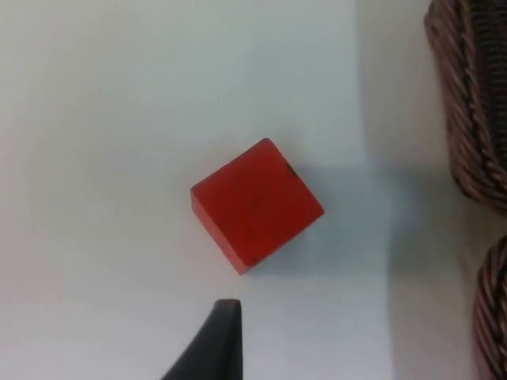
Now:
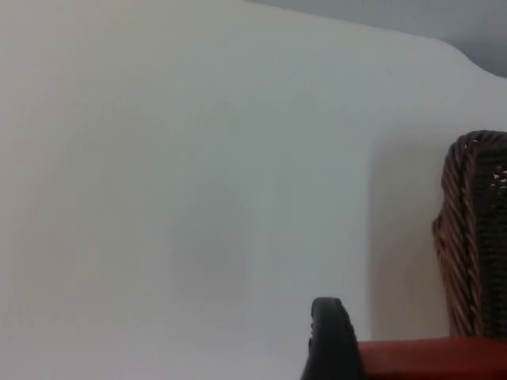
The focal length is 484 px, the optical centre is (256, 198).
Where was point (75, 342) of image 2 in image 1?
[61, 157]
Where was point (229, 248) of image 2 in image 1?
[210, 58]
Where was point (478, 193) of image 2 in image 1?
out of view
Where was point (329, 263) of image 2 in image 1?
[319, 66]
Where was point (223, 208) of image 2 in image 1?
[200, 16]
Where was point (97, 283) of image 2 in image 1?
[74, 99]
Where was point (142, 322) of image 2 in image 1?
[128, 135]
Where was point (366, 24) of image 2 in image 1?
out of view
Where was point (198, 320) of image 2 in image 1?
[185, 130]
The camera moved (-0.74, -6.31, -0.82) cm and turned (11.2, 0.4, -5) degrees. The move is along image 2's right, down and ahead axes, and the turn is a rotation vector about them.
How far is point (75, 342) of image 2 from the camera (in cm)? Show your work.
Match in image 1: (61, 157)
Lens distortion: small
Without the rotation = (61, 157) rotated by (-11.2, -0.4, 5) degrees = (57, 235)
Shift in y = 235 - 342 = -107 px
Pixels from centre = 235 - 198 = 37 px
Depth = (focal length * move down - pixels from centre * move ahead) / shift = (484 * (-6.31) - 37 * (-0.82)) / (-107) = (-3054.04 - (-30.34)) / (-107) = -3023.7 / (-107) = 28.3 cm
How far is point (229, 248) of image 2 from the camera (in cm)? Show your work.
Match in image 1: (210, 58)
Lens distortion: small
Without the rotation = (210, 58) rotated by (-11.2, -0.4, 5) degrees = (216, 153)
Shift in y = 153 - 248 = -95 px
Pixels from centre = 153 - 198 = -45 px
Depth = (focal length * move down - pixels from centre * move ahead) / shift = (484 * (-6.31) - (-45) * (-0.82)) / (-95) = (-3054.04 - 36.9) / (-95) = -3090.94 / (-95) = 32.5 cm
